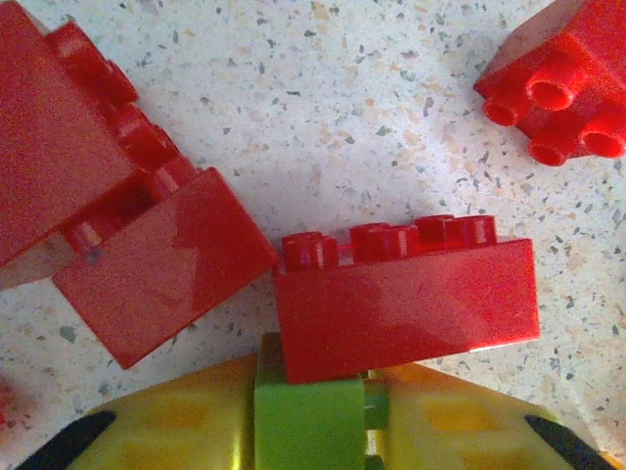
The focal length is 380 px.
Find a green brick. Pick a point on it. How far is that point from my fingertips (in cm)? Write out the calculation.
Where the fingertips would meet: pixel (318, 374), depth: about 9.3 cm
Green brick: pixel (309, 425), depth: about 6.6 cm
Forward = object depth - fingertip depth = 6.6 - 9.3 = -2.7 cm
Right of the fingertips: about -0.2 cm
Down from the fingertips: about -0.1 cm
Total distance = sqrt(forward^2 + right^2 + down^2) = sqrt((-2.7)^2 + (-0.2)^2 + (-0.1)^2) = 2.7 cm
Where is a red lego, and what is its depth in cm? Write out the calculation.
Pixel: (431, 288)
Opposite edges: (279, 311), (534, 277)
Span in pixels = sqrt((534 - 279)^2 + (311 - 277)^2) = 257 px
Physical span: about 4.7 cm
Distance = focal length * physical span / span in pixels = 380 * 4.7 / 257 = 6.9 cm
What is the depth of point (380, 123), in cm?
9.6
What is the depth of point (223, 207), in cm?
6.2
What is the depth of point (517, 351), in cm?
10.5
